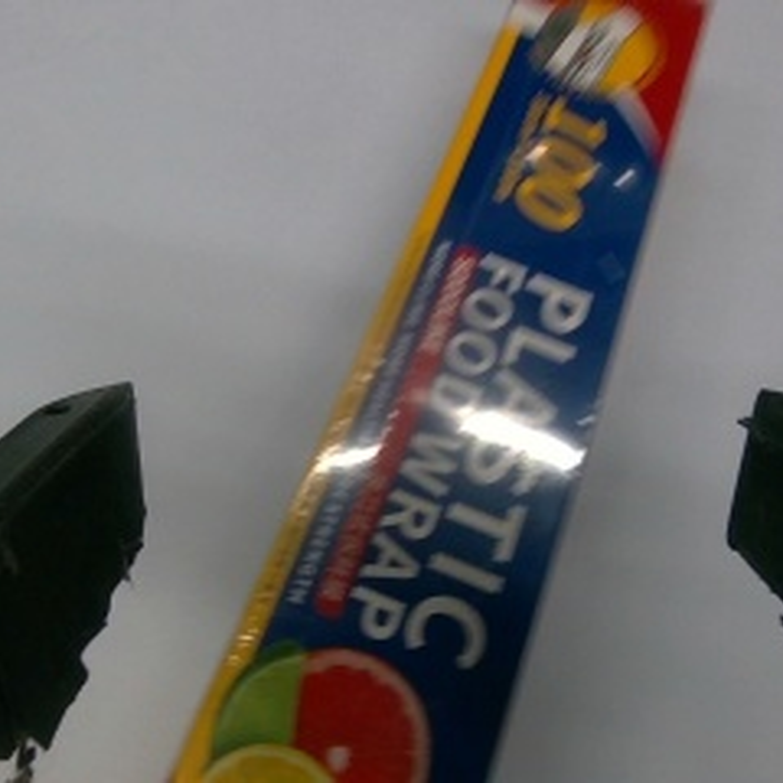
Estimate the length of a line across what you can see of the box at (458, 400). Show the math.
Real size ≈ 5.2 cm
Opposite edges: (357, 356), (581, 455)
Size in pixels = √((581 - 357)² + (455 - 356)²) = 245 px
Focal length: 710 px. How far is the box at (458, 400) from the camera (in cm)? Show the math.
Distance from the camera = focal length × real size / size in pixels = 710 × 5.2 / 245 = 15.1 cm
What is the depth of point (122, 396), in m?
0.086
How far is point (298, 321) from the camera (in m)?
0.216
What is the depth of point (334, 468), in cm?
14.5
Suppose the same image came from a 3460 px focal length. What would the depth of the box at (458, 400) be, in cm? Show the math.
Distance from the camera = focal length × real size / size in pixels = 3460 × 5.2 / 245 = 73.4 cm
